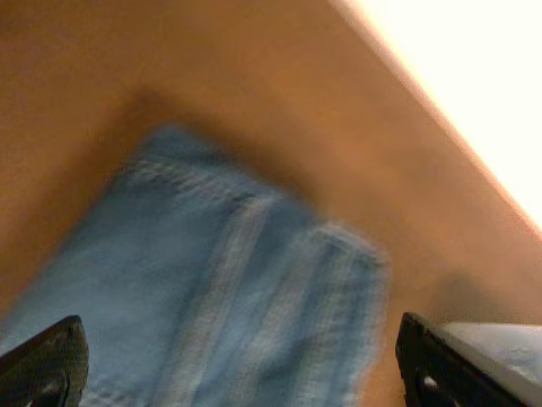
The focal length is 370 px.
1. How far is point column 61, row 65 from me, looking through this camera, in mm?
232 millimeters
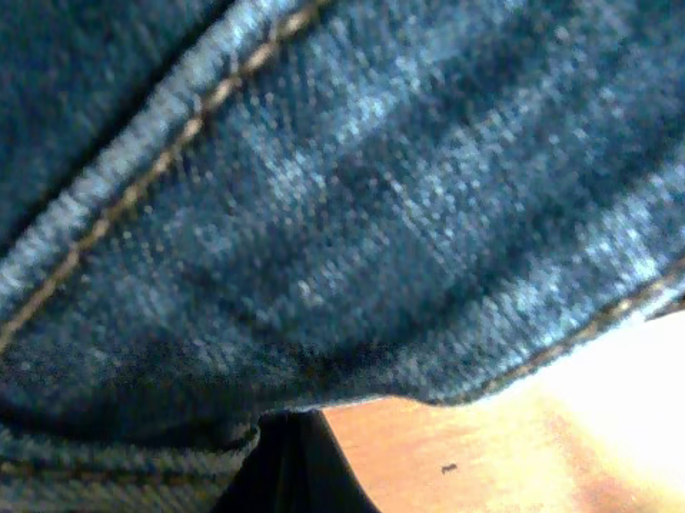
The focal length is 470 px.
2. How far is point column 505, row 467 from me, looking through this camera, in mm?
295 millimeters
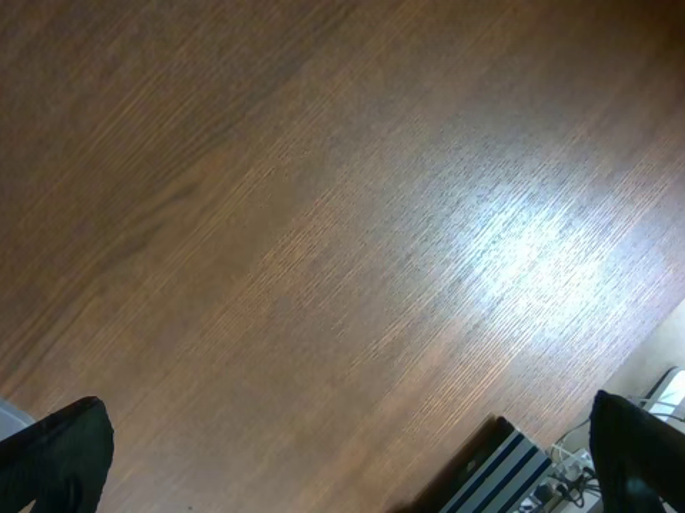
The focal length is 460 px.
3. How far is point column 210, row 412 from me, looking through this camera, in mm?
355 millimeters
